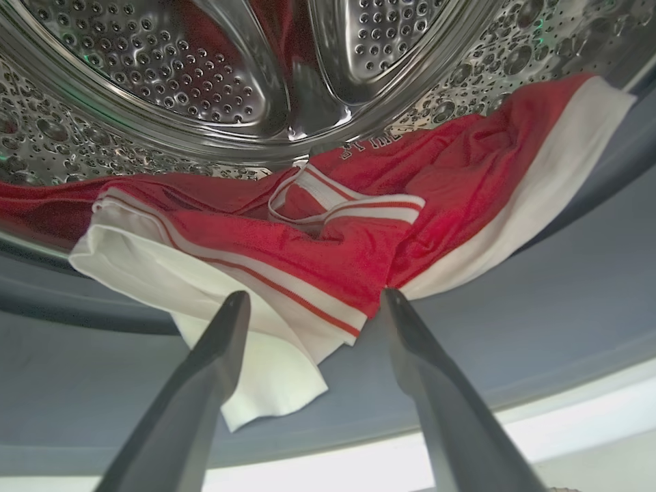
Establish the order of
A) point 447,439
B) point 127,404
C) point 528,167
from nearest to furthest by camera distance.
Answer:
point 447,439 < point 127,404 < point 528,167

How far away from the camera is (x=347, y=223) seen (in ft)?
0.56

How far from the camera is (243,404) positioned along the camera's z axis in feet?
0.40

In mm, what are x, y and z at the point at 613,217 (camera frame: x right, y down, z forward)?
(100, -10, 119)

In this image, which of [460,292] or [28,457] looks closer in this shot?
[28,457]

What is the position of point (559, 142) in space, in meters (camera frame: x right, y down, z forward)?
(0.091, -0.041, 0.133)

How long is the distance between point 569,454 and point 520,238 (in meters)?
0.12

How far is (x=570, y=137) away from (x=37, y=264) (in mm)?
216

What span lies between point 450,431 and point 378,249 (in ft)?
0.33

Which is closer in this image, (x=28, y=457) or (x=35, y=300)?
(x=28, y=457)

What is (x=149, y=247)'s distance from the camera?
0.13 meters

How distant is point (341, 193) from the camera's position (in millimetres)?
219

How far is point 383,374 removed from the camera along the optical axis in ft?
0.44

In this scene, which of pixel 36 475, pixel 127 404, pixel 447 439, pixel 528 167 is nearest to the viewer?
pixel 447 439

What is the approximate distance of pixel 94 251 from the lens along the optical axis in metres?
0.12

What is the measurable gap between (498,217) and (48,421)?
176 millimetres

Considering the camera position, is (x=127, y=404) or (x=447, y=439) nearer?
(x=447, y=439)

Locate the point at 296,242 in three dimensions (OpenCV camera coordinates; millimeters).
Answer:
(-16, -2, 165)

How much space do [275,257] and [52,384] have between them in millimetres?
97

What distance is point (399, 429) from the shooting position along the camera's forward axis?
0.12m

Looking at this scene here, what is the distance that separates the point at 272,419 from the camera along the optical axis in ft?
0.41

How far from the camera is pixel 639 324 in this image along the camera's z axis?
0.10m

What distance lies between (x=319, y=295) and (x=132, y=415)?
0.277 feet
